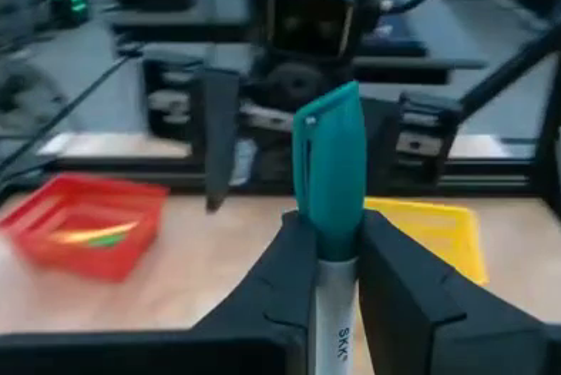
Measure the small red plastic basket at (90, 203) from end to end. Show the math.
Real size: about 16.1 cm
Edge pixels: (13, 209), (154, 237)
Apparent size = sqrt((154 - 13)^2 + (237 - 209)^2) = 144 px
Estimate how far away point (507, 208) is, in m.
0.588
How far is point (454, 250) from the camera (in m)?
0.489
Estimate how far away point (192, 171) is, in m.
0.651
